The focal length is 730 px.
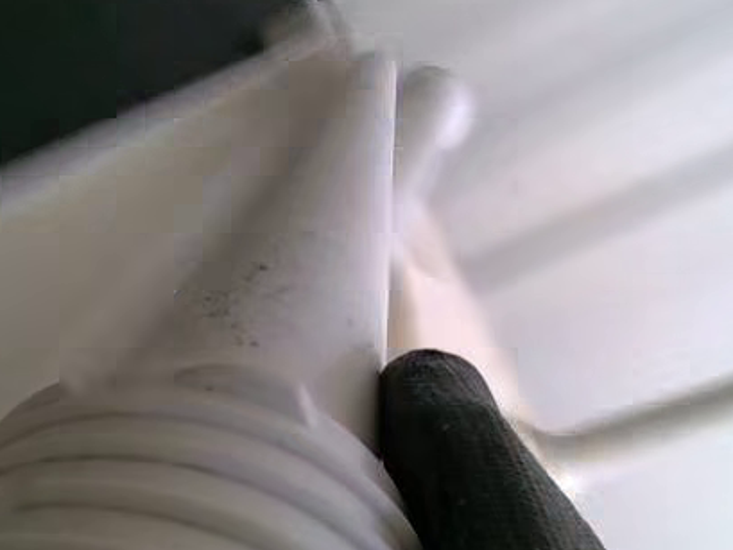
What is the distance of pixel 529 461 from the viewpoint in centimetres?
7.3

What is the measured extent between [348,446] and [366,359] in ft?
0.08

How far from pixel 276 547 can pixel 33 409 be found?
0.03 meters

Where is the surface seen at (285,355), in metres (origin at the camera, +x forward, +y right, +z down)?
(0.075, -0.008, 0.008)

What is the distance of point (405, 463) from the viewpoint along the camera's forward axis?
2.91 inches

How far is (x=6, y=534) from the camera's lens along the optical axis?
2.08 inches

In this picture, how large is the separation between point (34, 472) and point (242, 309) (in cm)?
2.9

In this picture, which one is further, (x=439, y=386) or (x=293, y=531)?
(x=439, y=386)

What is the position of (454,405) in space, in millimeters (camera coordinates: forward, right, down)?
(77, 9, 14)

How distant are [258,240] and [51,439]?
0.141 ft

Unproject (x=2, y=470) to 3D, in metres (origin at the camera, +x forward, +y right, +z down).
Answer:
(0.062, -0.033, 0.018)

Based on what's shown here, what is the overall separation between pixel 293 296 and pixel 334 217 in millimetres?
27

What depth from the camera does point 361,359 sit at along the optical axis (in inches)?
3.43

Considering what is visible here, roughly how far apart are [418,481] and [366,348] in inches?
0.90

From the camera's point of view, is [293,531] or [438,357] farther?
[438,357]

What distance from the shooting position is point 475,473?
6.9 centimetres

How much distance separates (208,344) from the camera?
0.07m

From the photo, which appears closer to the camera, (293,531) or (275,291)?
(293,531)

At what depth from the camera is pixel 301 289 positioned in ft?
0.29

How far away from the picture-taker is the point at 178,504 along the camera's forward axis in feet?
0.18

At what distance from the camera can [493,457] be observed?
0.231ft
